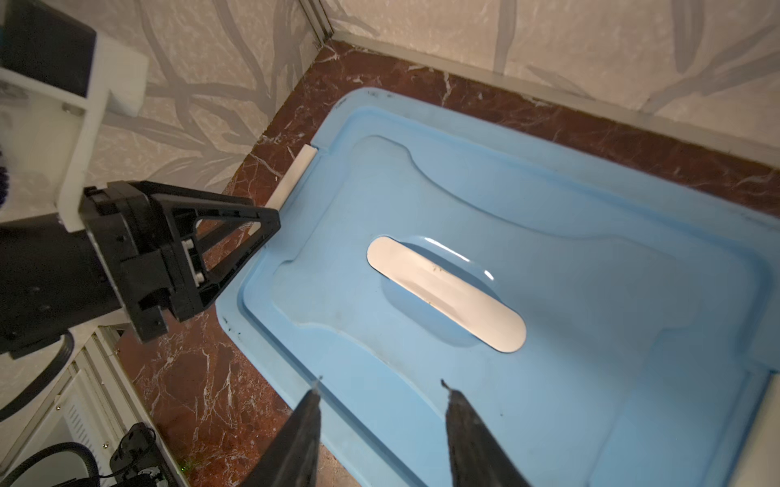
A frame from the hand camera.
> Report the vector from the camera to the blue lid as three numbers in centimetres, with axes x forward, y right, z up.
(15.6, 14.4, -1.2)
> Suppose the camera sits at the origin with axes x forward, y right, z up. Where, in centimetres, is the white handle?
(16.7, 7.0, -4.5)
